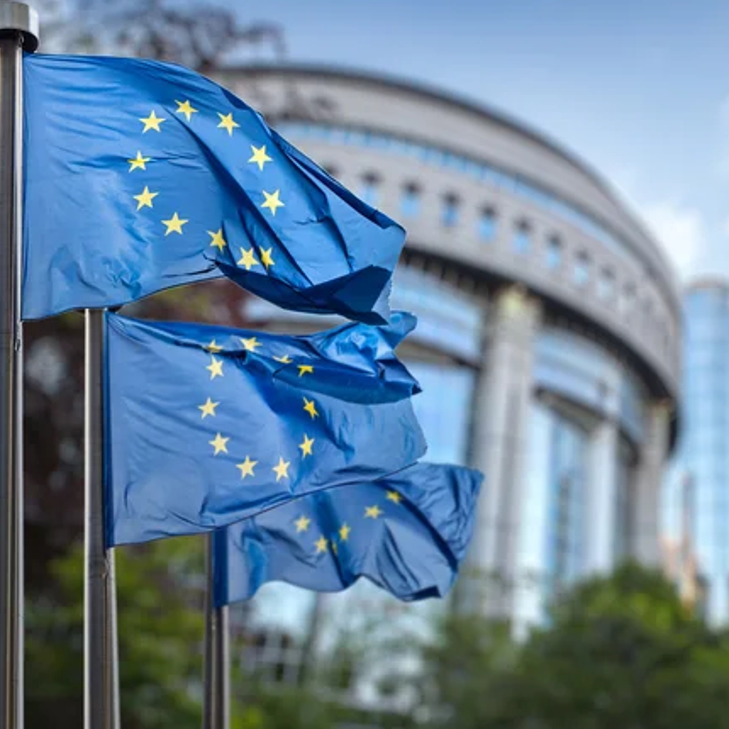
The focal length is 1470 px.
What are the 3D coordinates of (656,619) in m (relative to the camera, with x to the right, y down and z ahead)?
(8.13, 7.09, 40.70)

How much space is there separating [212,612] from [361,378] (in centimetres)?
268

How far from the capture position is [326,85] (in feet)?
196

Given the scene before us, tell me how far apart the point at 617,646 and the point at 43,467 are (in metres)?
15.6

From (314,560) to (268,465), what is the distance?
8.13 feet

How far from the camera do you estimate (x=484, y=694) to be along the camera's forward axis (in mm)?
34556

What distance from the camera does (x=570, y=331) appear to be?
65.5m

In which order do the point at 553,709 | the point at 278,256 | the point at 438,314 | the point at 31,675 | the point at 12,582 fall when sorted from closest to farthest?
1. the point at 12,582
2. the point at 278,256
3. the point at 31,675
4. the point at 553,709
5. the point at 438,314

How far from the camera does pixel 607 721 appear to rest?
32.9 m

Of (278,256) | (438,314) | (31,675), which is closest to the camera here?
(278,256)

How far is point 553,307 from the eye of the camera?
209ft

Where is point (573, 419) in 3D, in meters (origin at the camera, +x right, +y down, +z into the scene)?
(9.71, 2.56, 68.09)

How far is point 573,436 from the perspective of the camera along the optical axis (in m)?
68.1

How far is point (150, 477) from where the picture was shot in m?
9.53

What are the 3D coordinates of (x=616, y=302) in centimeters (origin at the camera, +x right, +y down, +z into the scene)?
(1124, -276, 6564)

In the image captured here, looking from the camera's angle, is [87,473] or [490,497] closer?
[87,473]

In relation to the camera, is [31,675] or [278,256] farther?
[31,675]

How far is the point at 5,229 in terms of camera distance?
8.75 meters

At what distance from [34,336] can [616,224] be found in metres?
45.0

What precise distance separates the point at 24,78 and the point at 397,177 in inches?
1943

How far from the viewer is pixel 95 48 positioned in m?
24.9

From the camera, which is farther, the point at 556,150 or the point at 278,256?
the point at 556,150

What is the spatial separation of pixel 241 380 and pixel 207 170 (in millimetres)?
1440
